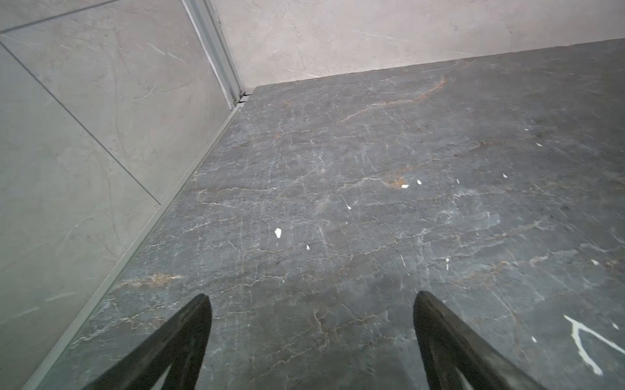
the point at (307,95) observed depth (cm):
38.5
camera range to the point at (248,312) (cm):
16.5
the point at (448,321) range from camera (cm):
6.9
